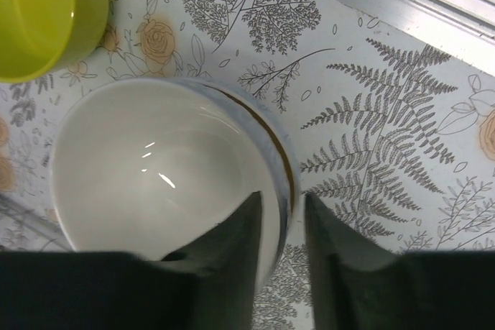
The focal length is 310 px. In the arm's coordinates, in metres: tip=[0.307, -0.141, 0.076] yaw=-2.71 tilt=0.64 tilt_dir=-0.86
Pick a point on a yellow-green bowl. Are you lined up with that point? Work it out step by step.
Yellow-green bowl: at (41, 24)
Spot straight below the gripper: (305, 160)
Error right in the picture ≈ -0.189 m
Error up in the picture ≈ 0.095 m
Picture right, in the arm's axes = (cos(yaw), sin(yaw)) = (cos(-2.71), sin(-2.71)) = (-0.908, -0.418)
Picture up, in the arm's axes = (-sin(yaw), cos(yaw)) = (0.418, -0.908)
Move = error right × picture right + error up × picture up = -0.189 × (-0.908, -0.418) + 0.095 × (0.418, -0.908) = (0.211, -0.007) m
Goal = tip + move = (0.307, -0.141) + (0.211, -0.007) = (0.518, -0.148) m
Distance to move = √(0.211² + (-0.007)²) = 0.211 m
Lined up (within 0.02 m)? 0.211 ≥ 0.02, so no
